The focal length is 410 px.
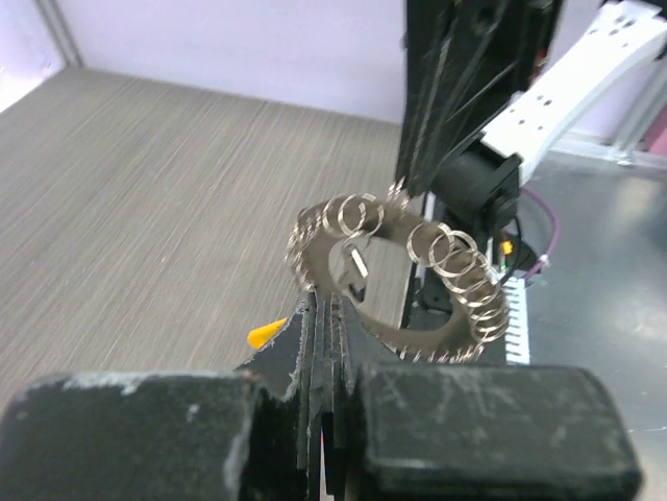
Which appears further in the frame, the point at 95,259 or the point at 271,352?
the point at 95,259

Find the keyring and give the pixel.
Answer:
[459,266]

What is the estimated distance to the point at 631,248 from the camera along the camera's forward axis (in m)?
0.523

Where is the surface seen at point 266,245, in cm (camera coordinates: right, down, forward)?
(-8.4, -0.9, 50.7)

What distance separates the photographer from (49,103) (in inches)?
27.23

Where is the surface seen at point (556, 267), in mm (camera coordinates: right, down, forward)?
(272, 18, 499)

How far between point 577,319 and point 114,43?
875 millimetres

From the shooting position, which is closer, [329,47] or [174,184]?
[174,184]

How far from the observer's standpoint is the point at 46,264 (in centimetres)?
47.9

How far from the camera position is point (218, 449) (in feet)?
0.101

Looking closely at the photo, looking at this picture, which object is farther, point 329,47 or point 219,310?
point 329,47

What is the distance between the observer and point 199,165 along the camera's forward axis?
601mm

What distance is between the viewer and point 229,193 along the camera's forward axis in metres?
0.564

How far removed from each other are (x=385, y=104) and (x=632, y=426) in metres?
0.563

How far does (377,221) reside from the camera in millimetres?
212

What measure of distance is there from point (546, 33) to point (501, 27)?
0.024 meters

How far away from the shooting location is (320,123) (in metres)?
0.679

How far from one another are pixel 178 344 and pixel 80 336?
0.104 metres
